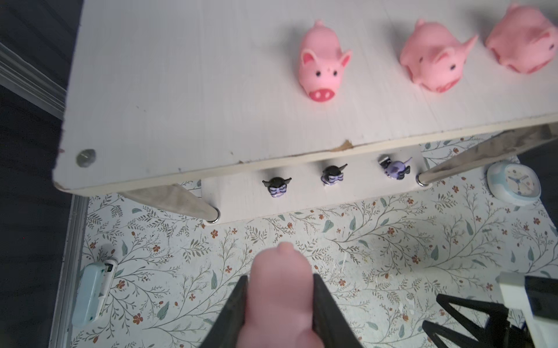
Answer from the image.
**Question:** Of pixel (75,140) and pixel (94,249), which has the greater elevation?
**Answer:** Pixel (75,140)

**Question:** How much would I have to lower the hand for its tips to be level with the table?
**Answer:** Around 365 millimetres

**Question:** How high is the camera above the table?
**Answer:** Around 470 millimetres

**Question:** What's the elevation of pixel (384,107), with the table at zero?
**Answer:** Around 347 millimetres

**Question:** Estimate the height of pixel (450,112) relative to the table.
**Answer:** Around 347 millimetres

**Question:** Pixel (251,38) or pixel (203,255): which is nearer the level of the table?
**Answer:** Pixel (203,255)

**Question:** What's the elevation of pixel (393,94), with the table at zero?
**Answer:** Around 346 millimetres

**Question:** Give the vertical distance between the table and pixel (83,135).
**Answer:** Around 346 millimetres

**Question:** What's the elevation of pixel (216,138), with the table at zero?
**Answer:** Around 346 millimetres

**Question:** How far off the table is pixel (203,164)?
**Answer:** Around 346 millimetres

